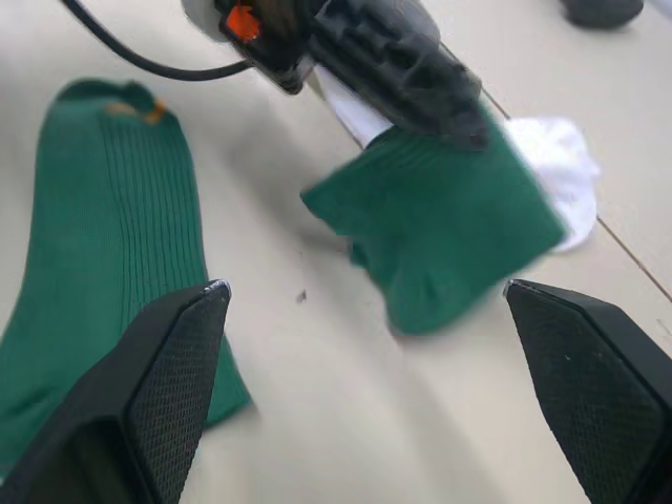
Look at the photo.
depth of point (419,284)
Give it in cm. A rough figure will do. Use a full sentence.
Point (419,284) has a depth from the camera of 19 cm.
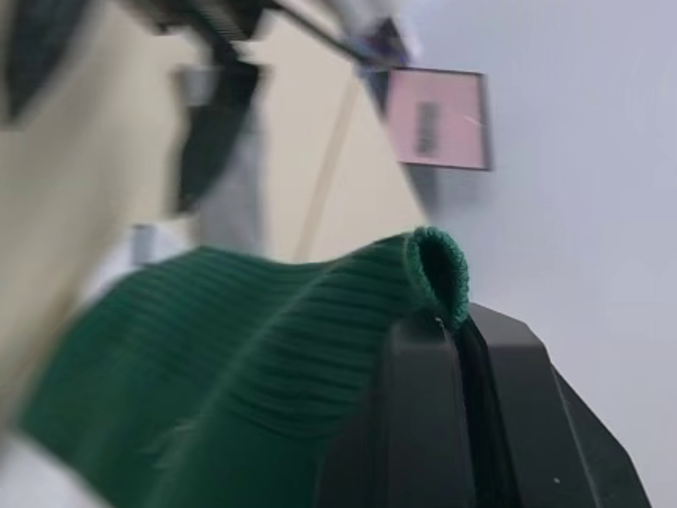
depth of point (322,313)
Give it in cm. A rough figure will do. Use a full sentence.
Point (322,313) has a depth from the camera of 11 cm.
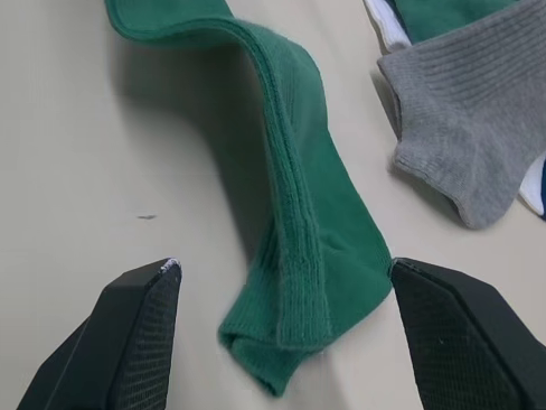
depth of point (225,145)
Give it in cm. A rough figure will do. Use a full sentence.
Point (225,145) has a depth from the camera of 17 cm.
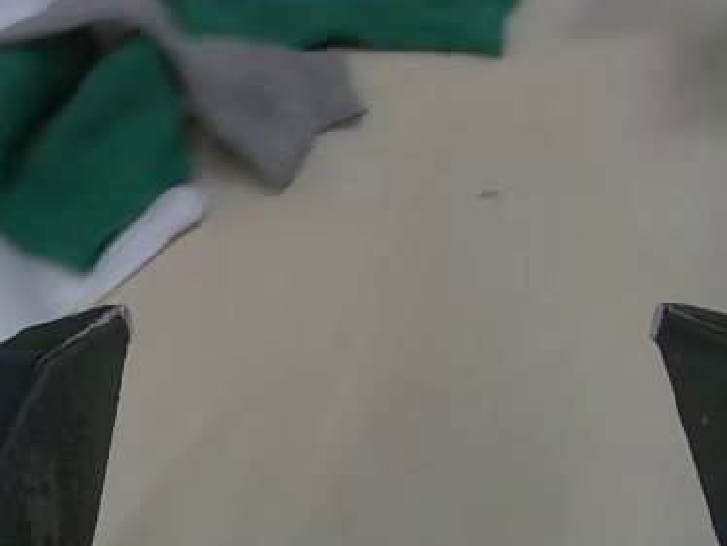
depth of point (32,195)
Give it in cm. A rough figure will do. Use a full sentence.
Point (32,195) has a depth from the camera of 25 cm.
